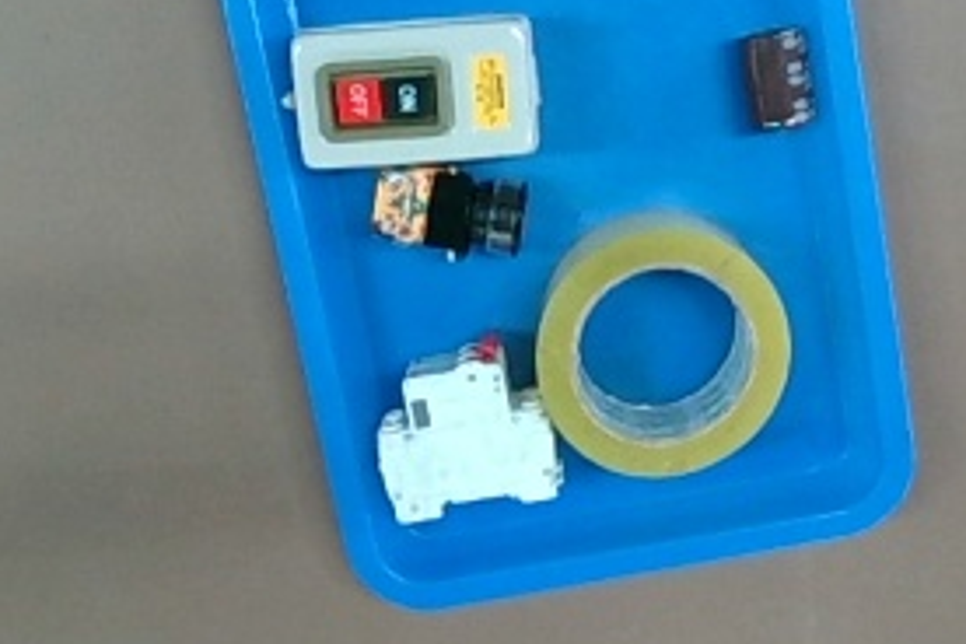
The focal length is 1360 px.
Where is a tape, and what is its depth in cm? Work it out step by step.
Location: (656, 442)
Endpoints: (663, 215), (663, 474)
Apparent span = 474 − 215 = 259 px
Physical span ≈ 11.5 cm
Distance from the camera = focal length × physical span ÷ apparent span = 1360 × 11.5 ÷ 259 = 60.4 cm
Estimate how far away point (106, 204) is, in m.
0.62
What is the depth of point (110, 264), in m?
0.62
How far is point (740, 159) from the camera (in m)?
0.62
